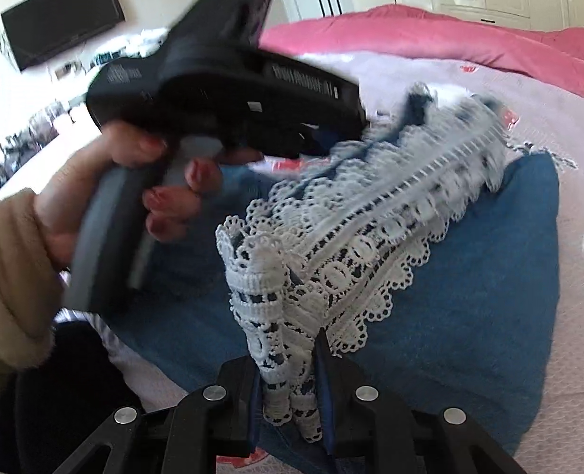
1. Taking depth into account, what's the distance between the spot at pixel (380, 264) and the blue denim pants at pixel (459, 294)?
About 4.9 cm apart.
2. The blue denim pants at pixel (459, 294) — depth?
About 13.4 cm.
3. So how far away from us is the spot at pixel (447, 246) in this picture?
I'd say 15.5 cm.
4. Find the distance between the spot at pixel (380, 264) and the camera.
About 13.7 cm from the camera.
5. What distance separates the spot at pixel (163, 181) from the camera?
13.5 cm, roughly.
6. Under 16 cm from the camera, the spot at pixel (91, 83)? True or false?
true
